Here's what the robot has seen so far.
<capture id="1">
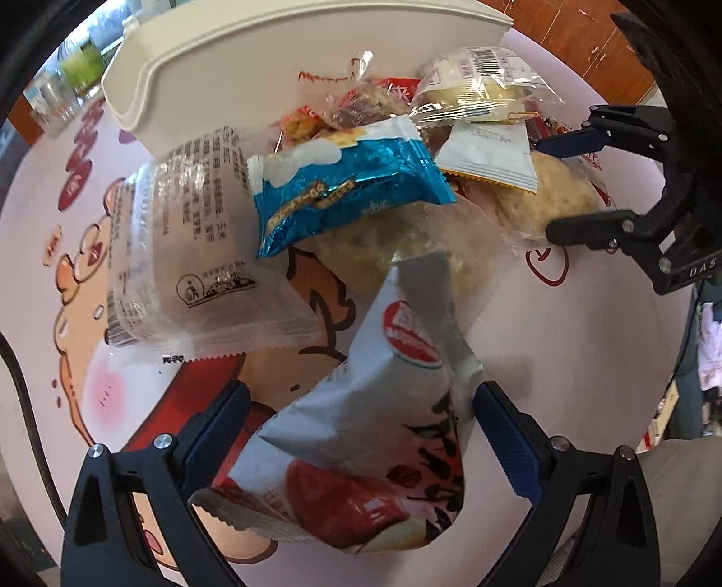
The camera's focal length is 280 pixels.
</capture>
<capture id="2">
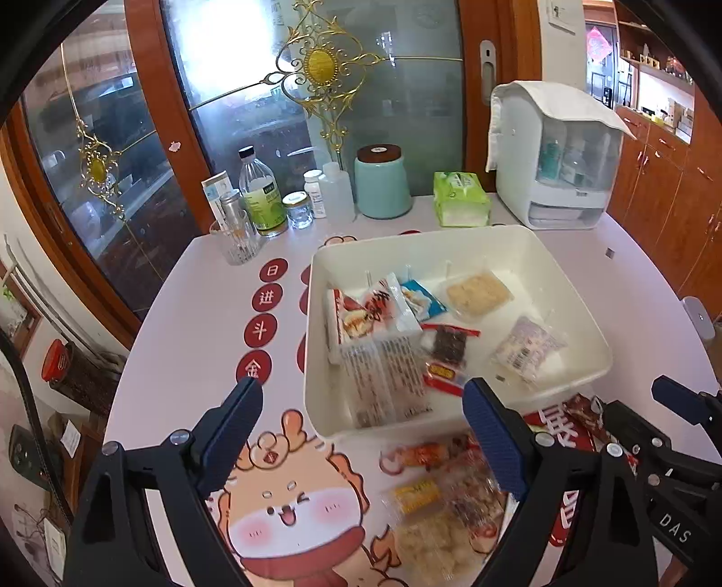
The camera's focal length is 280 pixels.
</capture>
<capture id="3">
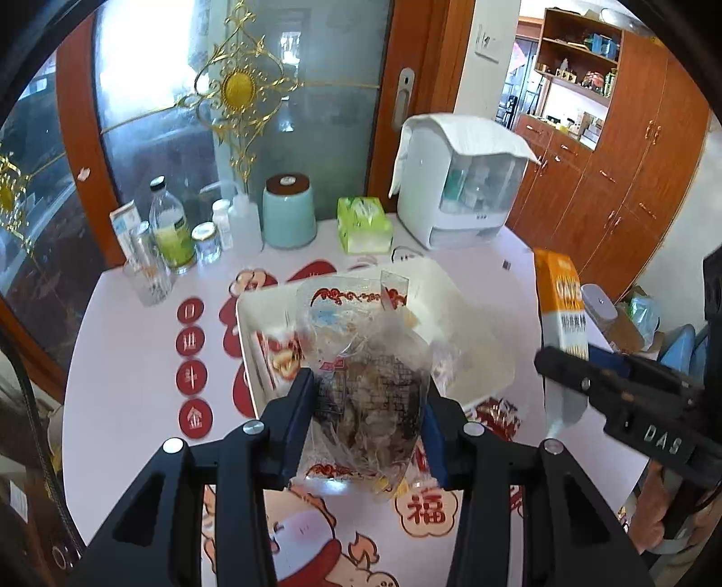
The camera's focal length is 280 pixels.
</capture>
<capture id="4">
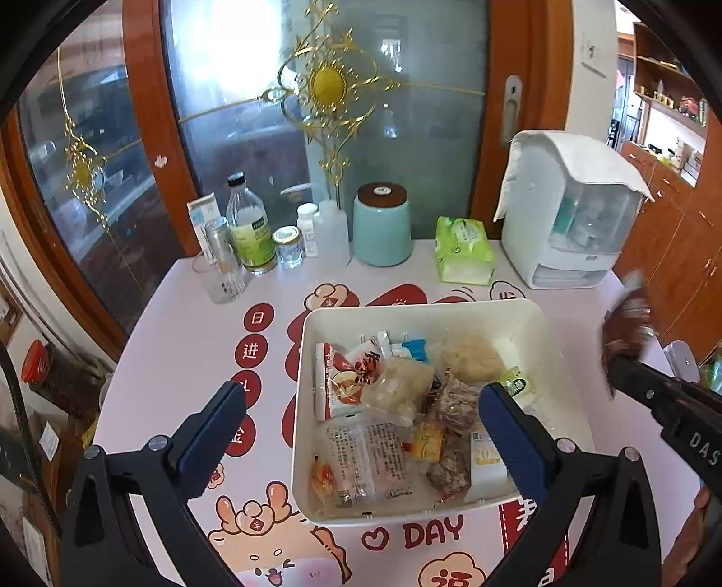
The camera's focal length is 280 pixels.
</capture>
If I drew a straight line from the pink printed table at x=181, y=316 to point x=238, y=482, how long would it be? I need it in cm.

about 33.2 centimeters

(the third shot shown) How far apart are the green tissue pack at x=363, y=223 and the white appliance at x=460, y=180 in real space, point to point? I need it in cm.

about 21.4 centimeters

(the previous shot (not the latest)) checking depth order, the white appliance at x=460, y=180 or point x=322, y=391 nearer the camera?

point x=322, y=391

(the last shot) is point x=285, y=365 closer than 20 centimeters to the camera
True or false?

false

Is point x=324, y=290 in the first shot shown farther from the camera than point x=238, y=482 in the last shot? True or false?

false

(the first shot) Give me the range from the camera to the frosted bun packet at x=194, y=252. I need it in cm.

about 8.3 centimeters

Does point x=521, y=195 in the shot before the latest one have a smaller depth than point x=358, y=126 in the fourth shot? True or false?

false

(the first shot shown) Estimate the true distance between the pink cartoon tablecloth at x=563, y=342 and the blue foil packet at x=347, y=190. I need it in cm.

about 14.8 centimeters

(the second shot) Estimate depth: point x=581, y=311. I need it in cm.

about 24.2 centimeters

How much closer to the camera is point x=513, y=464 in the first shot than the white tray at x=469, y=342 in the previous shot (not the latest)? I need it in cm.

31.9 centimeters

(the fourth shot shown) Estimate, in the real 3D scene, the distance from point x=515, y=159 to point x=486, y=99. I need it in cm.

about 13.1 centimeters

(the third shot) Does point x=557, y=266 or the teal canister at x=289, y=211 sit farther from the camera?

the teal canister at x=289, y=211

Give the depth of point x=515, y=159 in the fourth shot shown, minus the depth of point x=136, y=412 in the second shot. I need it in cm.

7.6 centimeters

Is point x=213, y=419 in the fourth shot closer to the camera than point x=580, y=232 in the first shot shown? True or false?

true

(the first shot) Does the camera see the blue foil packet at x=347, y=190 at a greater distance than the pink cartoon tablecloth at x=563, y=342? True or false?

false

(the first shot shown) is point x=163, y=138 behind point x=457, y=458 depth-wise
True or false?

true

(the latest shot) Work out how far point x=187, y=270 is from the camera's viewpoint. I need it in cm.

about 54.9 centimeters

